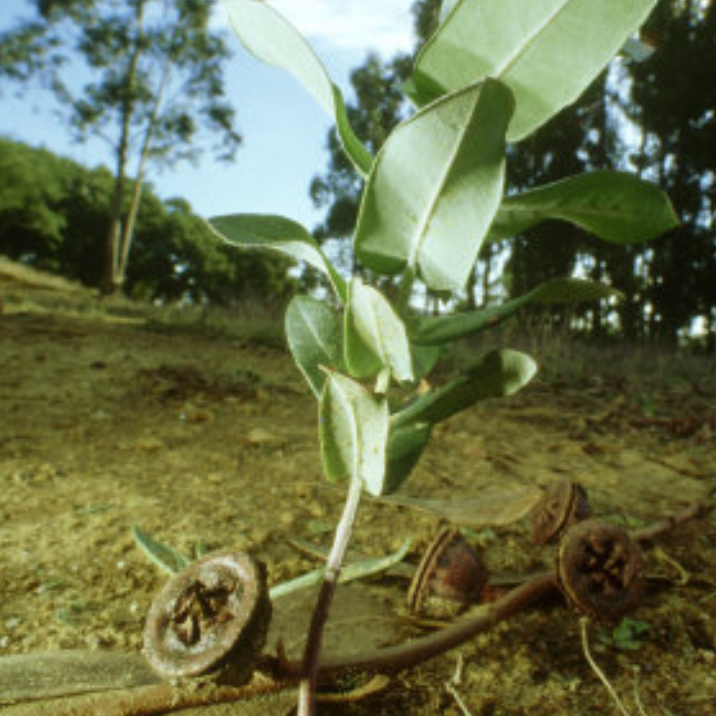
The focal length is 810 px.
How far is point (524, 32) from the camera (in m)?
0.127
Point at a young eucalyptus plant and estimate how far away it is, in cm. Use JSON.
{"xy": [458, 168], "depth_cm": 12.6}
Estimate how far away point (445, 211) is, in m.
0.130
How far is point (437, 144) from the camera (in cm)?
12.4
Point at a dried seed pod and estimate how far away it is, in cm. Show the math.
Location: (209, 619)
Edge pixels: (162, 676), (257, 563)
Apparent size = sqrt((257 - 162)^2 + (676 - 563)^2) = 148 px
Real size: about 2.4 cm
Distance = focal length * real size / apparent size = 810 * 2.4 / 148 = 13.1 cm
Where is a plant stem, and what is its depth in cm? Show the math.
Location: (470, 622)
Edge pixels: (275, 673), (701, 509)
Apparent size = sqrt((701 - 275)^2 + (673 - 509)^2) = 456 px
Real size: about 10.1 cm
Distance = focal length * real size / apparent size = 810 * 10.1 / 456 = 17.9 cm
